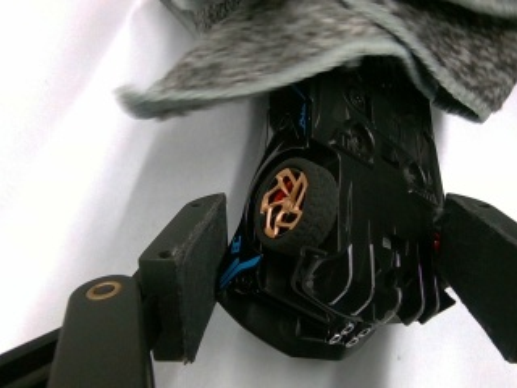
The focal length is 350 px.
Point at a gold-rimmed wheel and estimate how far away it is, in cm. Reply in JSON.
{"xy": [294, 196], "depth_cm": 7.2}
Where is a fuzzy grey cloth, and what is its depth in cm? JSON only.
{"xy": [466, 52], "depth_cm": 11.2}
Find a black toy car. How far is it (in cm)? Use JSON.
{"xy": [328, 275], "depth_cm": 7.0}
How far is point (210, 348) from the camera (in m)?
0.116
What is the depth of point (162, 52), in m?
0.158
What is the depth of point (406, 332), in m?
0.127
